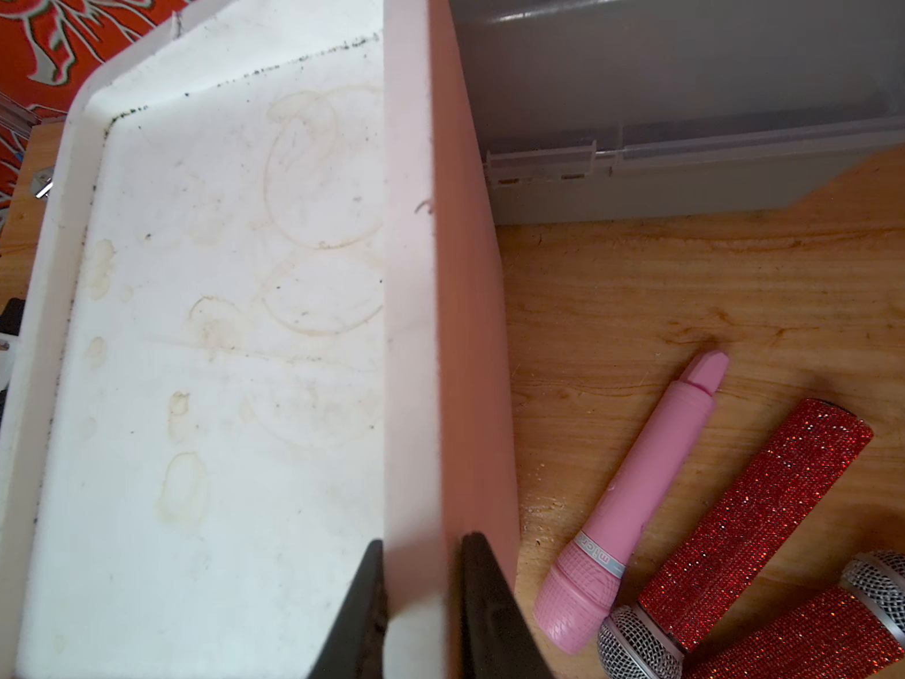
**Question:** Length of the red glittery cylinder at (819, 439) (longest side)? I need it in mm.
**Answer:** about 182 millimeters

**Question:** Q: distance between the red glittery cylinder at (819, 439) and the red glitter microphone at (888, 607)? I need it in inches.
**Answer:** about 3.7 inches

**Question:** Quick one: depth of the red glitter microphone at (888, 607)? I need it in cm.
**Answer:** about 23.3 centimeters

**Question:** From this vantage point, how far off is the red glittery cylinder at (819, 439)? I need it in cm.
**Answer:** about 25.9 centimeters

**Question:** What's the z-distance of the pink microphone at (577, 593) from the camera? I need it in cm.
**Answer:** about 27.6 centimeters

